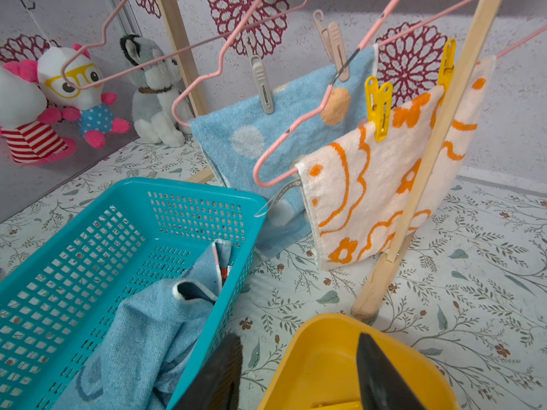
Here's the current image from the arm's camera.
Question: Specify the displacement of the fingertips to the yellow clothespin at (378, 95), resolved along the gripper's left-right, up-down and forward-back axes.
A. right: 6.9 cm / down: 7.8 cm / forward: 17.3 cm
B. right: 6.9 cm / up: 7.8 cm / forward: 17.3 cm
C. left: 6.9 cm / down: 7.8 cm / forward: 17.3 cm
D. left: 6.9 cm / up: 7.8 cm / forward: 17.3 cm
Answer: B

Question: Would you say the yellow tray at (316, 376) is less than 40 cm from the gripper's fingertips?
A. No
B. Yes
Answer: B

Question: Which way should the end effector shift to line up with the teal basket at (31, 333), left or right?
A. right
B. left
Answer: B

Question: Estimate the left/right move needed to align the gripper with the orange-printed white towel at (359, 174).
A. right: 6.3 cm
B. left: 6.3 cm
Answer: A

